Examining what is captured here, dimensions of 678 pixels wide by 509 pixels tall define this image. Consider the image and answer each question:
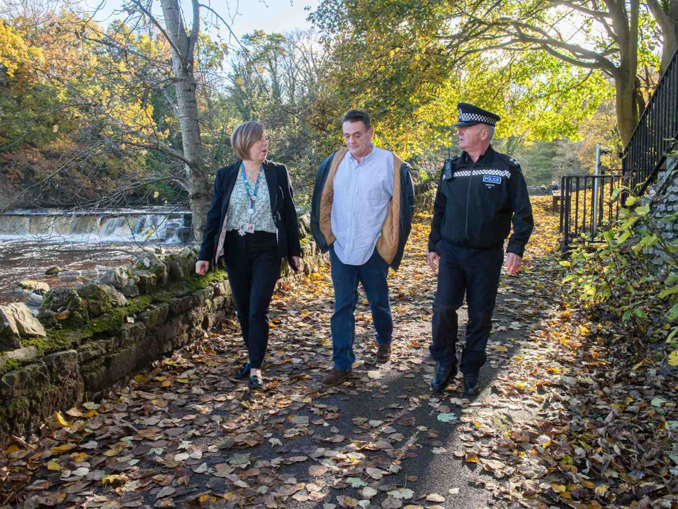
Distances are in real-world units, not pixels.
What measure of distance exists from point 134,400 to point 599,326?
15.1 feet

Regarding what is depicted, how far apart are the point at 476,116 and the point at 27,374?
10.9 ft

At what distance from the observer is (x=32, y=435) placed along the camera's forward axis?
3.10 metres

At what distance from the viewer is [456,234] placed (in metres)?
3.71

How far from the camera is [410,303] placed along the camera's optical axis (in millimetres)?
7053

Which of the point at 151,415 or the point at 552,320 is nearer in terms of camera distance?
the point at 151,415

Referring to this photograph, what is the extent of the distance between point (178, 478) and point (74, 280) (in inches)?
328

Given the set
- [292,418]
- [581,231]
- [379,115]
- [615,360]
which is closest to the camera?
[292,418]

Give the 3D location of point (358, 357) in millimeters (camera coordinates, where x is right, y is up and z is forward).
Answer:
(183, -969, 4778)

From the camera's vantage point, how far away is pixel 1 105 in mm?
21657

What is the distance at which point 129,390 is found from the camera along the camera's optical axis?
153 inches

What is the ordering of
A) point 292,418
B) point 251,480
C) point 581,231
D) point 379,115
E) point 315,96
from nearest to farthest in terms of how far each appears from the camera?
point 251,480 < point 292,418 < point 581,231 < point 379,115 < point 315,96

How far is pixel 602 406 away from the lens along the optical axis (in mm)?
3704

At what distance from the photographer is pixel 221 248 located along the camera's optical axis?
4022mm

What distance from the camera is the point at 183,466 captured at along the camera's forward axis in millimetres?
2976

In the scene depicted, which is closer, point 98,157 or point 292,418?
point 292,418

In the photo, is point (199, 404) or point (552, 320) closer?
point (199, 404)

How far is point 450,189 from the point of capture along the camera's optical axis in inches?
149

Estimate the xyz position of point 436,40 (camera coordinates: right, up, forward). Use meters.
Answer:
(2.33, 5.09, 12.05)

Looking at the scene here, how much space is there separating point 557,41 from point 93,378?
1364cm

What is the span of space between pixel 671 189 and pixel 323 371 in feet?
15.0

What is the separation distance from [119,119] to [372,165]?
178 inches

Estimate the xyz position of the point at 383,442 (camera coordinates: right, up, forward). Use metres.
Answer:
(0.28, -1.19, 3.22)
